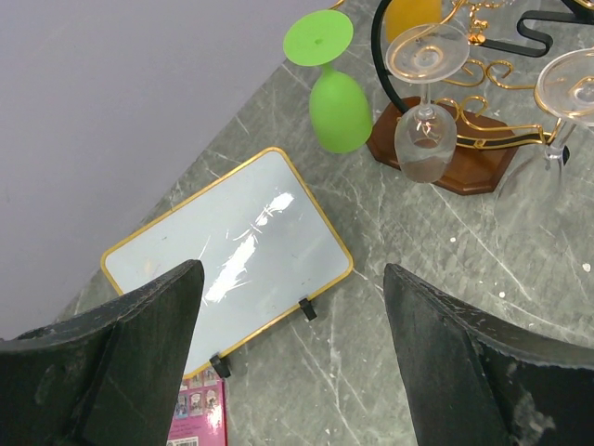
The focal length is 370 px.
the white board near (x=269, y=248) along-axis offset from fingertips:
22.1 centimeters.
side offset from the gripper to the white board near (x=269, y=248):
4.1 centimeters left.
